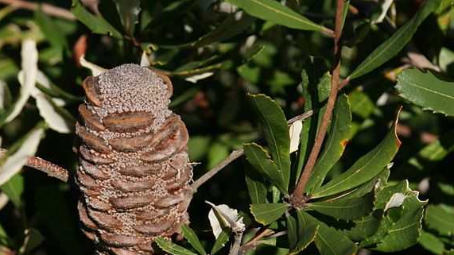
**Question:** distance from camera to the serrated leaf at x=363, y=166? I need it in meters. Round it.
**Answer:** 0.57 m.

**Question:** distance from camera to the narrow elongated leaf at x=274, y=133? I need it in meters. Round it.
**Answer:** 0.56 m.

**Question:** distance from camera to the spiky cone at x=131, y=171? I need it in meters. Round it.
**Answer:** 0.55 m.

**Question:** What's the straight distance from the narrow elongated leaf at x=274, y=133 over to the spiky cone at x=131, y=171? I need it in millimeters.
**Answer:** 78 mm.

